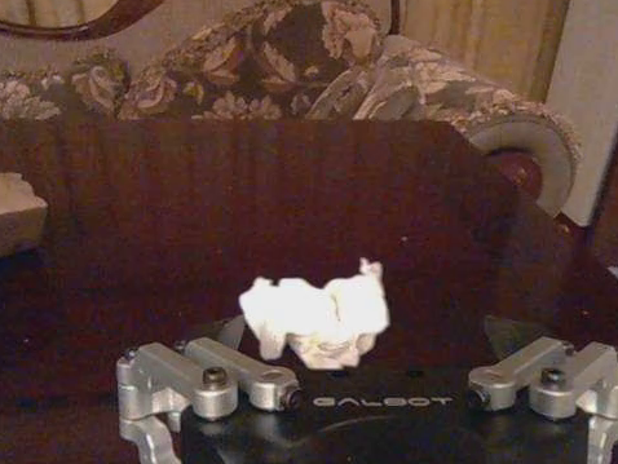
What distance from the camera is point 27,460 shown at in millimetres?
205

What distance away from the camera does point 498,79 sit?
2.343 metres

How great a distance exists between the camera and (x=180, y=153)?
0.460 m

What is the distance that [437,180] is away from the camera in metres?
0.439

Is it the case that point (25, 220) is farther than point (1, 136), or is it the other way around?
point (1, 136)

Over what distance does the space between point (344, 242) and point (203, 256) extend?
9.4cm

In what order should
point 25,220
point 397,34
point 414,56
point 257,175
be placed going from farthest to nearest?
point 397,34 → point 414,56 → point 257,175 → point 25,220

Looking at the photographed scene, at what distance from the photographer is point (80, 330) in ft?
0.873

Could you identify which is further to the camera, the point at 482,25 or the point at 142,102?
the point at 482,25

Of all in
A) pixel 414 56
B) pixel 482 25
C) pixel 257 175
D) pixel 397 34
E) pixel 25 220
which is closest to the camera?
pixel 25 220

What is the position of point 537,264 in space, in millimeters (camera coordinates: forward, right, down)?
(331, 153, 22)

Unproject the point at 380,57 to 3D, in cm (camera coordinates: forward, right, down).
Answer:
(139.6, 20.3, -49.4)

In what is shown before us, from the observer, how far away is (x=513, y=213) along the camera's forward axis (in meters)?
0.390

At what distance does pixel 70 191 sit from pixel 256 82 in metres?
1.064

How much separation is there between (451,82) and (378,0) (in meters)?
0.617

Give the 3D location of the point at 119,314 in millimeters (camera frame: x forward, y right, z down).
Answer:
(276, -100, 44)

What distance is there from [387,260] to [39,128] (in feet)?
1.225

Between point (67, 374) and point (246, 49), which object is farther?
point (246, 49)

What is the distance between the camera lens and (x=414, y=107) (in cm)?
88.9

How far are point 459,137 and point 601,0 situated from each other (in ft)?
5.113

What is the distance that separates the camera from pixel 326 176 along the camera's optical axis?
0.435 meters

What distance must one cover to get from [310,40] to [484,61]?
1.272 meters

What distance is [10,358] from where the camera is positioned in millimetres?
249
